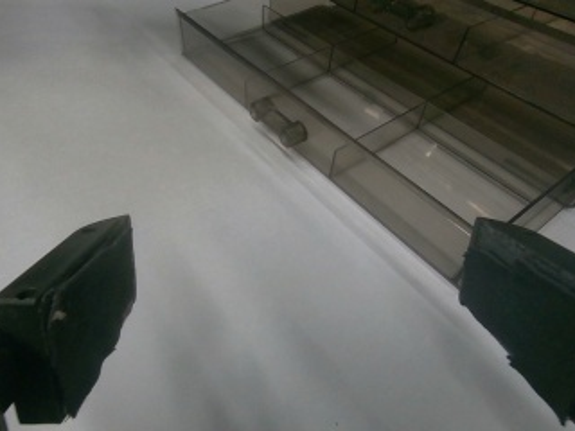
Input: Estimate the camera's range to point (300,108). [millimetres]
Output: I'd estimate 184 millimetres.
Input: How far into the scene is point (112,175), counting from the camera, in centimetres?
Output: Roughly 18.4 centimetres from the viewpoint.
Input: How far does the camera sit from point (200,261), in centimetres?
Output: 15.7 centimetres, roughly.
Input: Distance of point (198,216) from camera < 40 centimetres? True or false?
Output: true
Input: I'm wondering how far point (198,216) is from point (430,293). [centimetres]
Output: Straight line: 10.1 centimetres.
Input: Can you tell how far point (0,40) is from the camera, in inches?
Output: About 10.2 inches from the camera.
